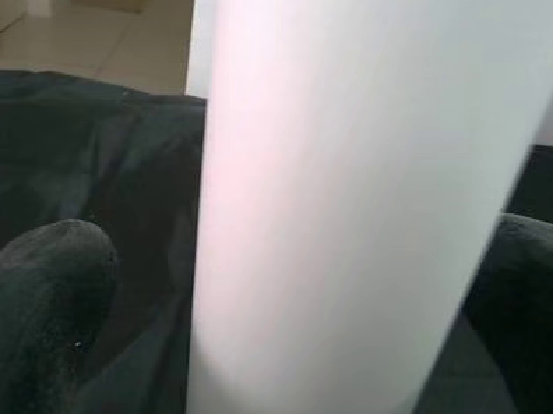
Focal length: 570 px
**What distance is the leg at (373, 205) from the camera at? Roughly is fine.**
0.06 meters

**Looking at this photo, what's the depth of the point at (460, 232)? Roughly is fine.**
0.06 meters

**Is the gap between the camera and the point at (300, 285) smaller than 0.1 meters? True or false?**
true

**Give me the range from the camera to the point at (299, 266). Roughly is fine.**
0.07 meters

